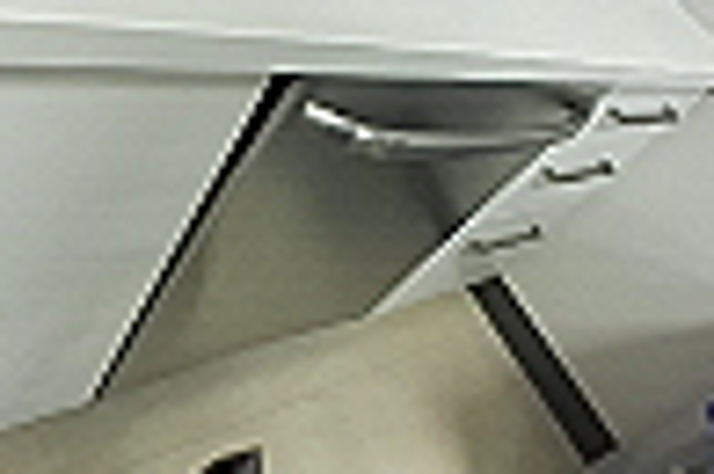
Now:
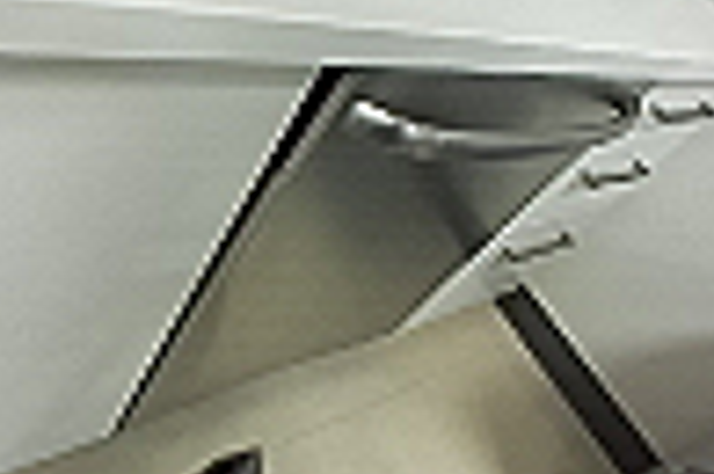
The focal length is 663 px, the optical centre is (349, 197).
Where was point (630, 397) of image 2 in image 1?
[593, 384]
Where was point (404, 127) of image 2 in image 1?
[354, 129]
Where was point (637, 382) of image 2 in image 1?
[600, 370]
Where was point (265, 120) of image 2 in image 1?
[224, 118]
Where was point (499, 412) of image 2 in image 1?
[467, 394]
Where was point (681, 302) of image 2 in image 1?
[644, 295]
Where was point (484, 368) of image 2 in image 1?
[455, 352]
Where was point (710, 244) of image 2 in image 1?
[673, 240]
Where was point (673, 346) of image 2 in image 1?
[635, 337]
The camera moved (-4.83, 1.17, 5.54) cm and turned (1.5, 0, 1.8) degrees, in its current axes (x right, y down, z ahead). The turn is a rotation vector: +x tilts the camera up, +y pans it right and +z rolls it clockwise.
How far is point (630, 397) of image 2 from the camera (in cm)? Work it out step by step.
Same point in image 1: (593, 384)
Lens distortion: small
With the camera's turn undone = (593, 384) rotated by (-1.5, 0, -1.8) degrees = (601, 395)
Disparity in x = 601 - 630 = -29 px
Pixels from centre = 601 - 349 = 252 px
Depth = (focal length * move right - pixels from centre * move ahead) / disparity = (663 * (-4.83) - 252 * 5.54) / (-29) = (-3202.29 - 1396.08) / (-29) = -4598.37 / (-29) = 158.6 cm
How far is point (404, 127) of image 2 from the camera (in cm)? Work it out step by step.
Same point in image 1: (354, 129)
Lens distortion: small
With the camera's turn undone = (354, 129) rotated by (-1.5, 0, -1.8) degrees = (352, 146)
Disparity in x = 352 - 404 = -52 px
Pixels from centre = 352 - 349 = 3 px
Depth = (focal length * move right - pixels from centre * move ahead) / disparity = (663 * (-4.83) - 3 * 5.54) / (-52) = (-3202.29 - 16.62) / (-52) = -3218.91 / (-52) = 61.9 cm
